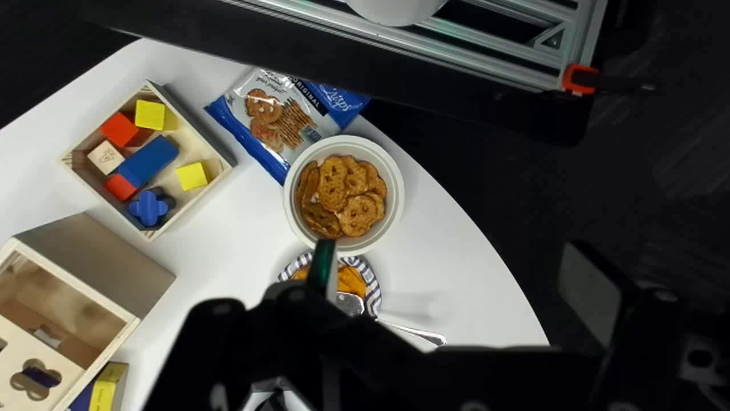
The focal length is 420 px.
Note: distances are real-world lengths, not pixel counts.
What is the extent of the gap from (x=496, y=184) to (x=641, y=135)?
57.0 centimetres

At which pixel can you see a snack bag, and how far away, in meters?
(279, 115), 0.536 meters

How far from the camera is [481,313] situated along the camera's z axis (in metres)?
0.641

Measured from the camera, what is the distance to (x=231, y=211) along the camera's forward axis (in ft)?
1.815

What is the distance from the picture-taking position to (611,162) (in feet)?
4.912

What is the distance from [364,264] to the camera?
1.917 feet

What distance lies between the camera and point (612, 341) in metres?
0.092

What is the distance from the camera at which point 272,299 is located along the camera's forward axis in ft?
0.378

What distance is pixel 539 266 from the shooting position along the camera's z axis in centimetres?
151.7

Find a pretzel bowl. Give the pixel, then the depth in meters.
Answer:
(296, 219), 0.527 meters

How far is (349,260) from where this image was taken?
1.892 feet

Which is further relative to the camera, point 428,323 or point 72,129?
point 428,323

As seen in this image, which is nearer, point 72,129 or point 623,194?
point 72,129

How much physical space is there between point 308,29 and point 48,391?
1.526 ft

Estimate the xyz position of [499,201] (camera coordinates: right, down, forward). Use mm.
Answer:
(456, -20, 1454)

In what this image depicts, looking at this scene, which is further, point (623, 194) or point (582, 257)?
point (623, 194)

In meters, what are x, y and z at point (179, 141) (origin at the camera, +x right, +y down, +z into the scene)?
(-0.235, -0.082, 0.523)

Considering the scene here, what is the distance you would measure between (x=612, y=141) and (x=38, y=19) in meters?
1.780

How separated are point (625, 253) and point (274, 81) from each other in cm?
152.8
